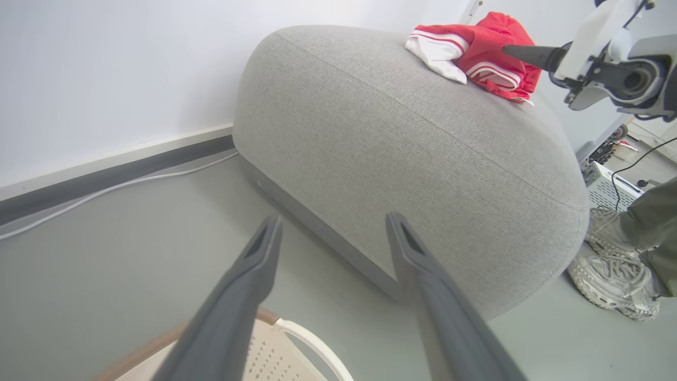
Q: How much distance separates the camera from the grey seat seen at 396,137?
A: 0.315 meters
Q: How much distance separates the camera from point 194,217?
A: 0.490 meters
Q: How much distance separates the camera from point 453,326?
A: 0.062 meters
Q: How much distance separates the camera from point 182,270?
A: 0.413 meters
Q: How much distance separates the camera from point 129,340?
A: 0.323 meters
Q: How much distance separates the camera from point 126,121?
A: 0.447 meters
